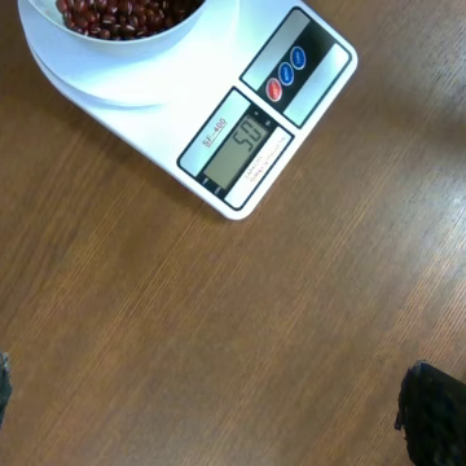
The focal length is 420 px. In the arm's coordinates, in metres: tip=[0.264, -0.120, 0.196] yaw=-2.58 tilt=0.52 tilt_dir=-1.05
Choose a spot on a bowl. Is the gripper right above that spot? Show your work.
Bowl: pixel (149, 45)
Spot straight below the gripper: (203, 298)
Gap right in the image ≈ -0.032 m
Gap up in the image ≈ 0.149 m
Image right, in the arm's axes = (cos(yaw), sin(yaw)) = (cos(-2.58), sin(-2.58)) = (-0.846, -0.533)
Image up, in the arm's axes = (-sin(yaw), cos(yaw)) = (0.533, -0.846)
Move = gap right · image right + gap up · image up = -0.032 · (-0.846, -0.533) + 0.149 · (0.533, -0.846) = (0.106, -0.109) m
New position = tip + move = (0.264, -0.120) + (0.106, -0.109) = (0.370, -0.229) m
Length of the move = √(0.106² + (-0.109)²) = 0.152 m
Lined up (within 0.02 m)? 0.152 ≥ 0.02, so no
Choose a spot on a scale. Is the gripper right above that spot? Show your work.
Scale: pixel (215, 105)
Spot straight below the gripper: (203, 298)
Gap right in the image ≈ 0.007 m
Gap up in the image ≈ 0.134 m
Image right, in the arm's axes = (cos(yaw), sin(yaw)) = (cos(-2.58), sin(-2.58)) = (-0.846, -0.533)
Image up, in the arm's axes = (-sin(yaw), cos(yaw)) = (0.533, -0.846)
Move = gap right · image right + gap up · image up = 0.007 · (-0.846, -0.533) + 0.134 · (0.533, -0.846) = (0.066, -0.117) m
New position = tip + move = (0.264, -0.120) + (0.066, -0.117) = (0.330, -0.237) m
Length of the move = √(0.066² + (-0.117)²) = 0.134 m
Lined up (within 0.02 m)? 0.134 ≥ 0.02, so no
